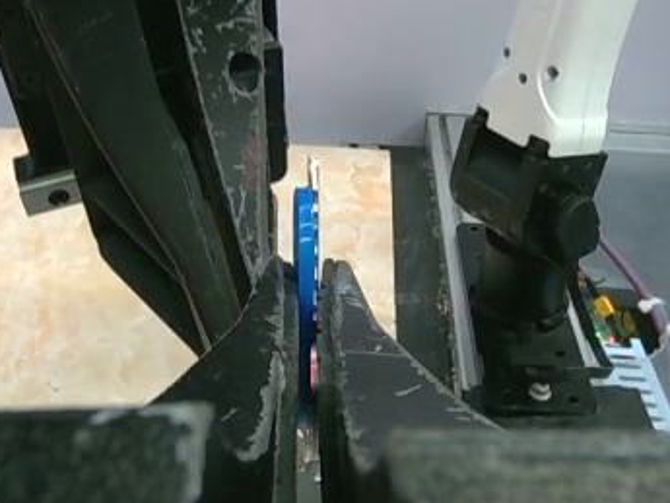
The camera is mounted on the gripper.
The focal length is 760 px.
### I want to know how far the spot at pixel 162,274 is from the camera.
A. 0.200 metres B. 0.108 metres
A. 0.200 metres

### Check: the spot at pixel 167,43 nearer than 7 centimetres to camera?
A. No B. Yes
A. No

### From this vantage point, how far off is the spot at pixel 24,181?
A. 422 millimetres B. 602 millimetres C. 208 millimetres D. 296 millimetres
C. 208 millimetres

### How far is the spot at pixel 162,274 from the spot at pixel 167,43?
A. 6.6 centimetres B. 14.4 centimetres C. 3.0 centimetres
A. 6.6 centimetres

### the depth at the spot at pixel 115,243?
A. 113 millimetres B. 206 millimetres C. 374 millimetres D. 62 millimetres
B. 206 millimetres

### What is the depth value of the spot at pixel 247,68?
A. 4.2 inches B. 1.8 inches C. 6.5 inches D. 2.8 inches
C. 6.5 inches

